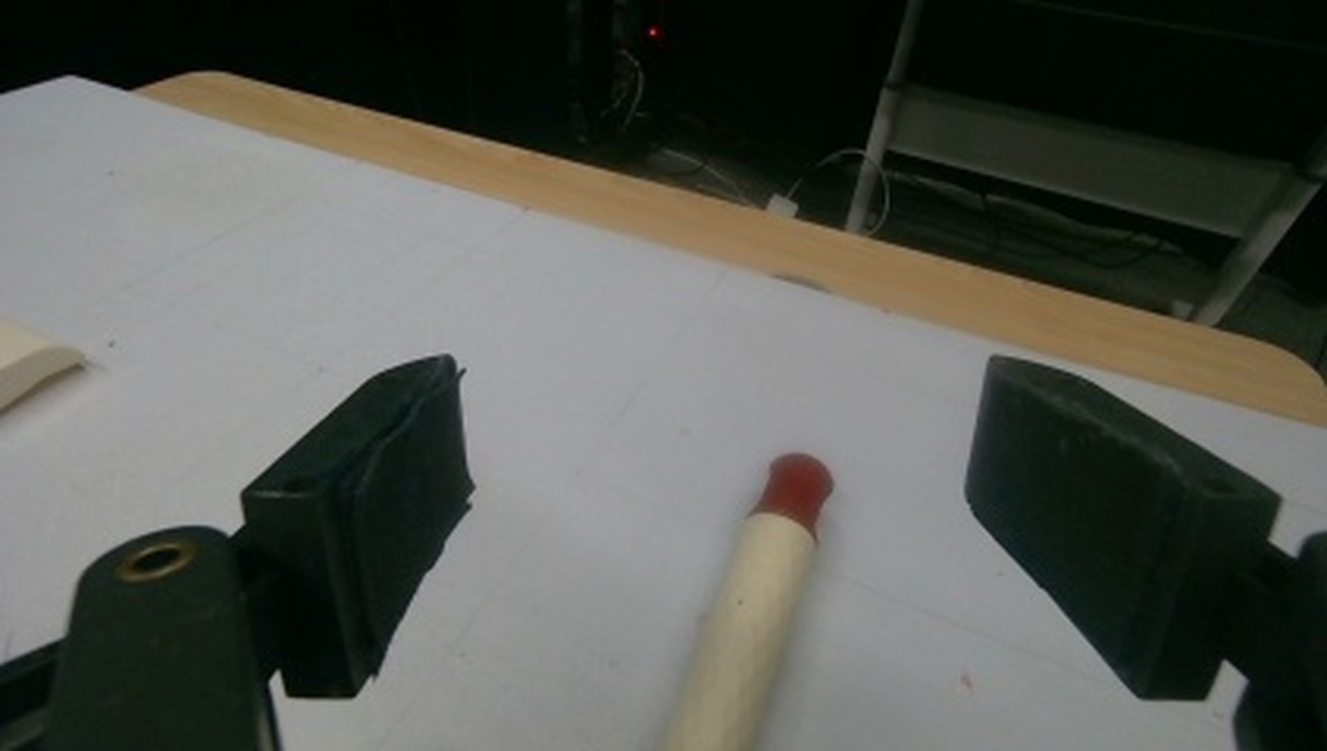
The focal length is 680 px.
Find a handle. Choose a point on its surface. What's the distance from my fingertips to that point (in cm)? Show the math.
Where the fingertips would meet: pixel (716, 427), depth ≈ 11.2 cm
Handle: pixel (746, 618), depth ≈ 18.0 cm
Ahead = object depth - fingertip depth = 18.0 - 11.2 = 6.8 cm
Right of the fingertips ≈ 1.4 cm
Down from the fingertips ≈ 5.6 cm
Total distance = √(ahead² + right² + down²) = √(6.8² + 1.4² + 5.6²) = 8.9 cm
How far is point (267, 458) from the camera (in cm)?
24.0
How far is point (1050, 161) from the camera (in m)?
1.366
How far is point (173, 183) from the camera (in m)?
0.383
